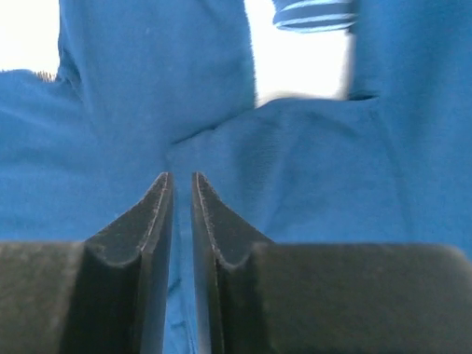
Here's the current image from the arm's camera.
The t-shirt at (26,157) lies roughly 155 mm from the fingertips.
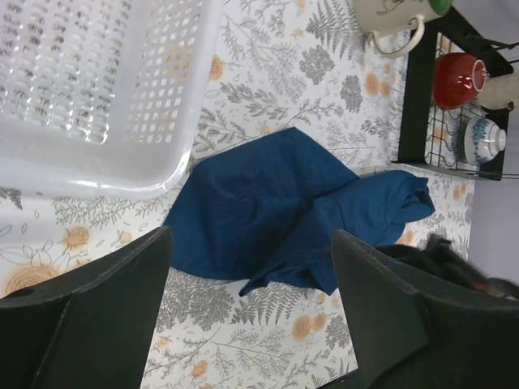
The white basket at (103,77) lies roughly 246 mm from the fingertips.
